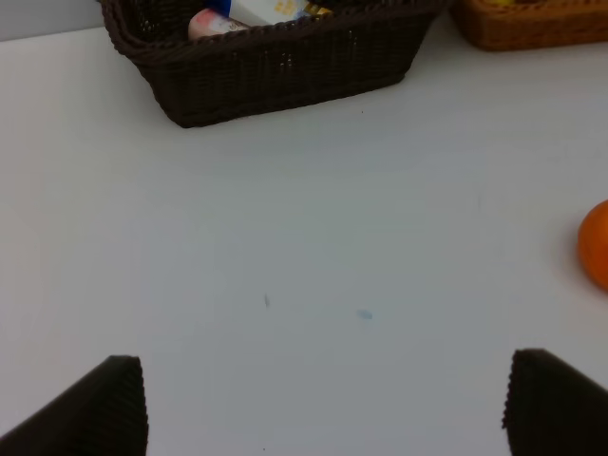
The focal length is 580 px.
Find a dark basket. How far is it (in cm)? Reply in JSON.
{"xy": [359, 47], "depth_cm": 51.0}
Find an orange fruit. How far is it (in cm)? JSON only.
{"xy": [594, 227], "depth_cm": 42.3}
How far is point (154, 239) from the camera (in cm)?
46.0
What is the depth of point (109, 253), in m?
0.452
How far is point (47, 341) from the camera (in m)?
0.407
